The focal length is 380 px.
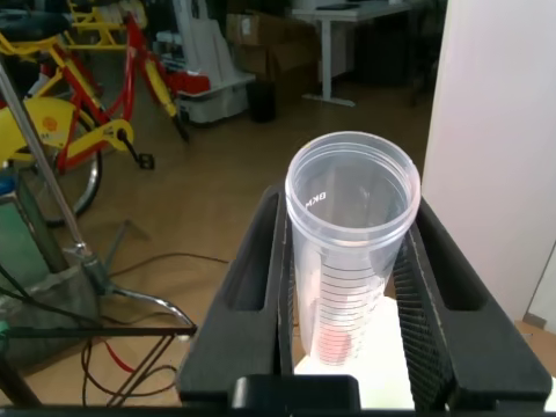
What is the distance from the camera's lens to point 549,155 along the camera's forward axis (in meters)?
0.852

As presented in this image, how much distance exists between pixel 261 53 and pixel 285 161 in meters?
1.132

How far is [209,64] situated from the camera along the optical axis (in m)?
3.151

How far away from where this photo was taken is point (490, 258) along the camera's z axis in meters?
1.054

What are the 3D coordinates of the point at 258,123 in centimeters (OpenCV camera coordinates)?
(-14.7, -67.8, 300.2)

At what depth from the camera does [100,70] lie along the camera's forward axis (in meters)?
3.163

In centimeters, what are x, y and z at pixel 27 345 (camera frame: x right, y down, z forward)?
(-81.1, 44.6, 126.5)

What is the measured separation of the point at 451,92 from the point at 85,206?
2010 mm

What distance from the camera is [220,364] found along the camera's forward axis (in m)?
0.068

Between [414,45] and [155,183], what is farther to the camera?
[414,45]

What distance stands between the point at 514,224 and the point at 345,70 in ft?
9.406

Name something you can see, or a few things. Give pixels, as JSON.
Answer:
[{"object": "clear graduated test tube", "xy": [348, 250]}]

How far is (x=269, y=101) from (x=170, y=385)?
2399 millimetres

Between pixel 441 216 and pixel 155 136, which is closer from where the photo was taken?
pixel 441 216

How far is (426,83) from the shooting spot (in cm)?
337.0

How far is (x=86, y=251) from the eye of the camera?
4.250 ft

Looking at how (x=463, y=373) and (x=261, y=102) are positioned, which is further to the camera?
(x=261, y=102)

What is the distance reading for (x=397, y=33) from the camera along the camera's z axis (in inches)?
127.78
